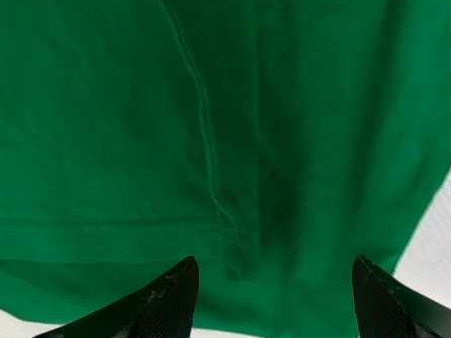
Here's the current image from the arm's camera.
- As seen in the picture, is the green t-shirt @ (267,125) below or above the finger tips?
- above
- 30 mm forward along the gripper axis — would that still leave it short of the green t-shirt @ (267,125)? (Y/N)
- Y
